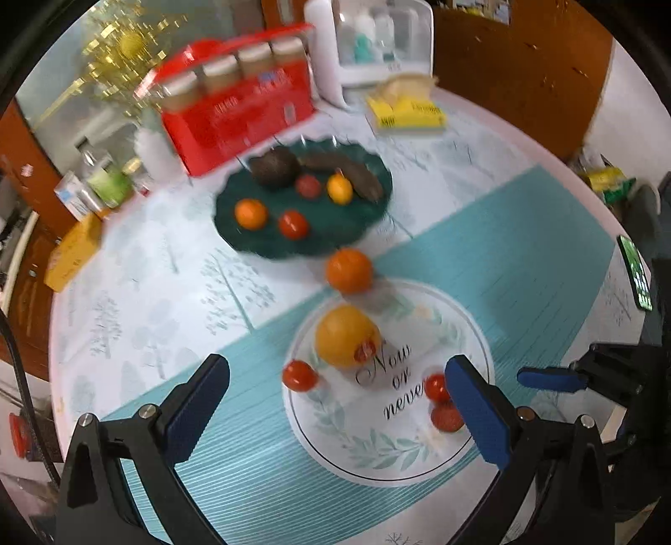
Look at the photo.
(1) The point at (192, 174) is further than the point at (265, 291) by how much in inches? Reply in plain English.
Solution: About 4.7 inches.
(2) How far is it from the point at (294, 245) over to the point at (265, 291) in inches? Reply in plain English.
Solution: Looks like 2.4 inches.
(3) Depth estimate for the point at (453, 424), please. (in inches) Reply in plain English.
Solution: Looks like 6.8 inches.
